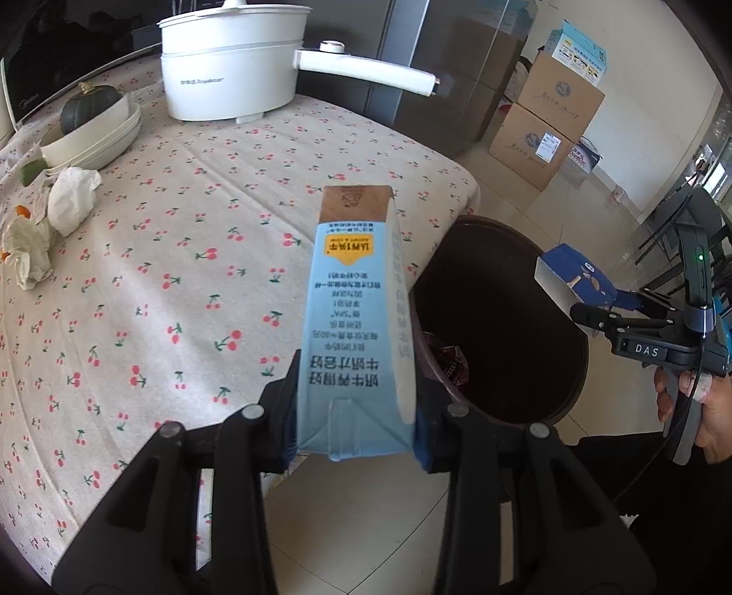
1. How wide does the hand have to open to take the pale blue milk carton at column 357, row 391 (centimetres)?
Probably around 3.8 centimetres.
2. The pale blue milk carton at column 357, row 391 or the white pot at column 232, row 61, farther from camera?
The white pot lies farther out.
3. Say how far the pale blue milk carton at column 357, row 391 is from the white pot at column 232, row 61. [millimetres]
380 millimetres or so.
